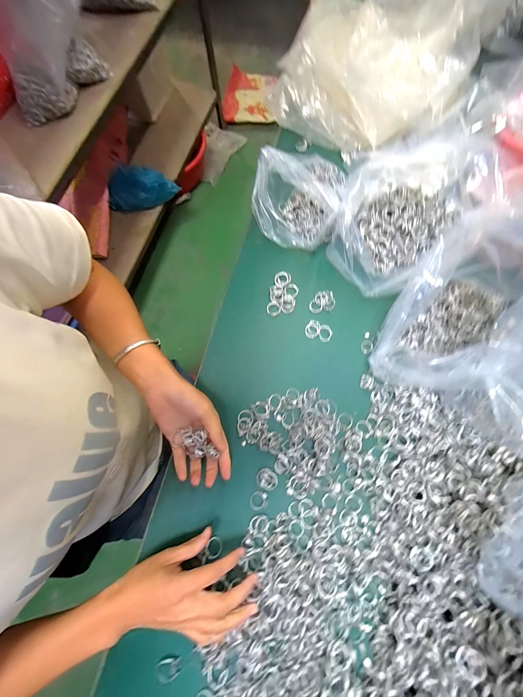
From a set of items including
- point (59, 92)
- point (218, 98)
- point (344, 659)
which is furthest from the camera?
point (218, 98)

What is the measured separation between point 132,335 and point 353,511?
38.5 centimetres

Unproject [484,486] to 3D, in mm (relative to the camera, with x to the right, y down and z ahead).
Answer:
(263, 163, 296)

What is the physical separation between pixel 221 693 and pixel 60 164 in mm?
1104

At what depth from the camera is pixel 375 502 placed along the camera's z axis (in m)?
0.336

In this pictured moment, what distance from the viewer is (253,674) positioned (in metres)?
0.290

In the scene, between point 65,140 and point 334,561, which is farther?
point 65,140

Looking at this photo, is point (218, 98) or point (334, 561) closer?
point (334, 561)

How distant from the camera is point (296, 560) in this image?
1.031 ft

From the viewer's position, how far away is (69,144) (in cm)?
67.2

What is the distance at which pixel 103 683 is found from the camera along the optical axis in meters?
0.288

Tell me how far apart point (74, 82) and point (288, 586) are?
1.219 meters

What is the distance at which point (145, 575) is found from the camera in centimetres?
27.3

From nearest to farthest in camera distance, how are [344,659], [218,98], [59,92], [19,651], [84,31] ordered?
1. [19,651]
2. [344,659]
3. [59,92]
4. [84,31]
5. [218,98]

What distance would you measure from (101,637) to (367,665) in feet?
0.997

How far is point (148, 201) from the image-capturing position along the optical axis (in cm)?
103.2

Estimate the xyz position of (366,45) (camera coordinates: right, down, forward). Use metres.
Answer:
(0.225, -0.650, 0.539)

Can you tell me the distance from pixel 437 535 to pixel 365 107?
669mm

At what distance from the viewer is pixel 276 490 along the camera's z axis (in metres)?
0.343

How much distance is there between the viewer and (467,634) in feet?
0.861

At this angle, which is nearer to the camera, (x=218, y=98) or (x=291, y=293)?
(x=291, y=293)

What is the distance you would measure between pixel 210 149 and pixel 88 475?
1.662m

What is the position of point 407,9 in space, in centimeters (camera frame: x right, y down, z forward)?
(32.7, -75.7, 56.1)
